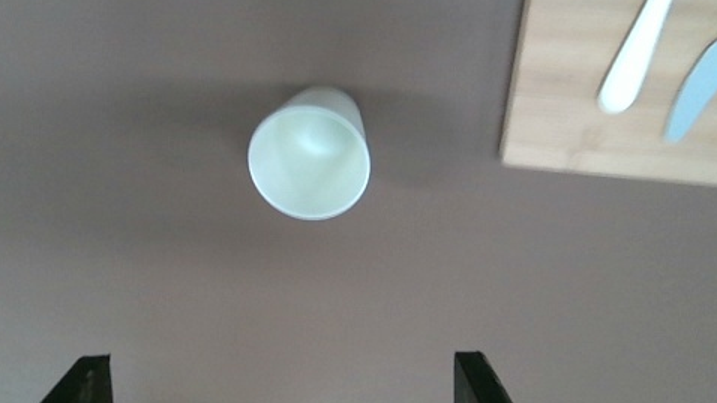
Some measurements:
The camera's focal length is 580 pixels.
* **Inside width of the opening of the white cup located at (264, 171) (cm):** 7.0
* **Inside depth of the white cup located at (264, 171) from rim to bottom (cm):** 6.8
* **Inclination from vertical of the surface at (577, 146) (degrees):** 90
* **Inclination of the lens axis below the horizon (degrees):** 63
